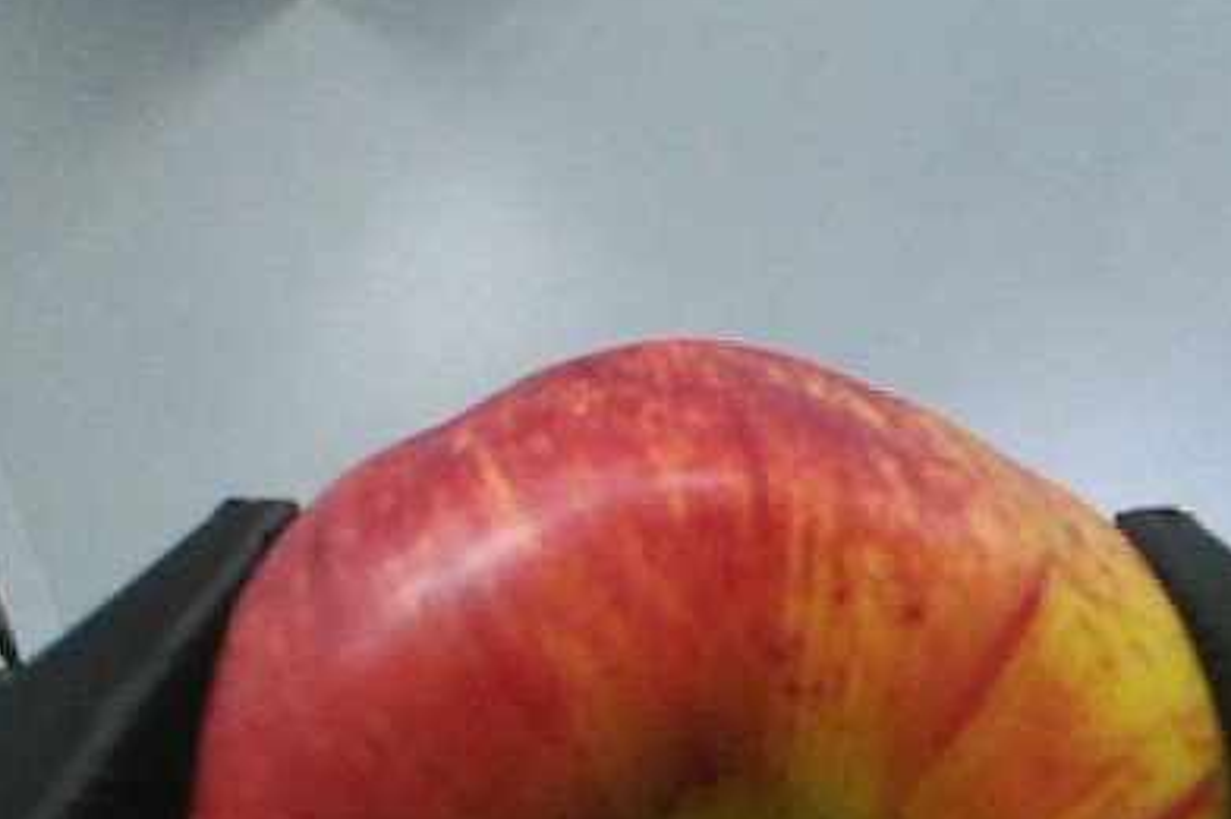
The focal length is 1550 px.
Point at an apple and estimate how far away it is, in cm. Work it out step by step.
Pixel: (687, 694)
Edges: (212, 686), (1207, 686)
Apparent span = 1207 - 212 = 995 px
True span ~ 6.1 cm
Depth = focal length * true span / apparent span = 1550 * 6.1 / 995 = 9.5 cm
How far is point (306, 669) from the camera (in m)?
0.091
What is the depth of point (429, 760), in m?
0.087
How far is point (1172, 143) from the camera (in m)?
1.225
